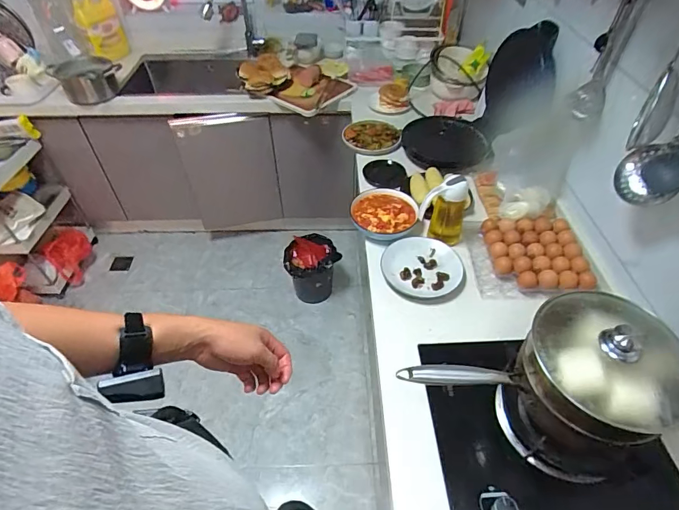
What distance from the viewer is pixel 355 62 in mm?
2068

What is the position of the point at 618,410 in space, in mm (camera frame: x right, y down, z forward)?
(408, 228, 603)

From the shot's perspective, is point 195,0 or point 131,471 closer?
point 131,471

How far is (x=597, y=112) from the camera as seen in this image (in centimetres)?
106.7

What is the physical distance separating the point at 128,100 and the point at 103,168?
0.656 metres

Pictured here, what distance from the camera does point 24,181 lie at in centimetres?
216.6

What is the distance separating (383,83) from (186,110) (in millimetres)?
964

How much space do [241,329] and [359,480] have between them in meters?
1.254

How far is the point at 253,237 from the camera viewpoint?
2.615 metres

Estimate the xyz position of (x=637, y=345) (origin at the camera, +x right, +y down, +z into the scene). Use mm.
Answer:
(432, 131, 598)

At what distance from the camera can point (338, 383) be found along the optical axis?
73.05 inches

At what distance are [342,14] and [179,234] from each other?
5.431ft

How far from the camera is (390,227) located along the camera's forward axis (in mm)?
1181

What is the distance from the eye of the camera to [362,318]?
2.190 metres

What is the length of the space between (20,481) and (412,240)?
1.032 meters

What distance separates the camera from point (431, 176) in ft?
4.528

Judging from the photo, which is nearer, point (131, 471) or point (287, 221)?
point (131, 471)

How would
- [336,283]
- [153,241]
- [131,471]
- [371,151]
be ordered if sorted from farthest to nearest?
[153,241], [336,283], [371,151], [131,471]

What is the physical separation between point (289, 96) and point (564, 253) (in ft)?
4.533

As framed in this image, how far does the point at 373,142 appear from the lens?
5.125ft

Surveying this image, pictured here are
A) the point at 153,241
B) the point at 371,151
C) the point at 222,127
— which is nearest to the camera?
the point at 371,151

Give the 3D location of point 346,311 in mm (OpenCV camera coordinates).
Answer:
(36, 303, 2213)

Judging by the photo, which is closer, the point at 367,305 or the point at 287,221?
the point at 367,305
